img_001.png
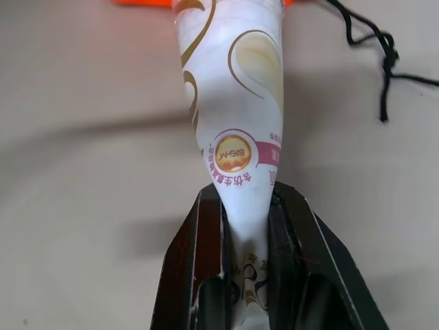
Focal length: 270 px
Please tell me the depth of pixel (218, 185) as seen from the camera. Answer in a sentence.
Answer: I'd say 7.1 cm.
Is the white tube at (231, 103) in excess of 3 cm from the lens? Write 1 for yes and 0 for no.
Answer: 1
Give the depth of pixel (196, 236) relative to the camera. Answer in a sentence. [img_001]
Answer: That's 6.5 cm.
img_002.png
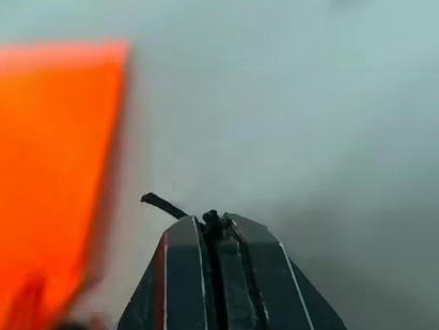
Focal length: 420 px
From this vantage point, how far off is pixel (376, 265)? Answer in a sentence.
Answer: I'd estimate 9.8 cm.
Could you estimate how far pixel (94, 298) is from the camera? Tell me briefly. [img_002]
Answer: Roughly 10.8 cm from the viewpoint.
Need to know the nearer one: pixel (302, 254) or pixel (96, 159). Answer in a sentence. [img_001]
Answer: Pixel (302, 254) is closest.
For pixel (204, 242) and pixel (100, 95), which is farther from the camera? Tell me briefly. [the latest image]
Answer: Pixel (100, 95), I'd say.
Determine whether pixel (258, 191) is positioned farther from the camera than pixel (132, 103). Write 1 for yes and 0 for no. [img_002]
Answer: 0
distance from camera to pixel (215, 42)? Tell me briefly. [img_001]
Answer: 7.7 cm from the camera.
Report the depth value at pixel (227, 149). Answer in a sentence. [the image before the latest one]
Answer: The camera is 7.1 cm from pixel (227, 149).
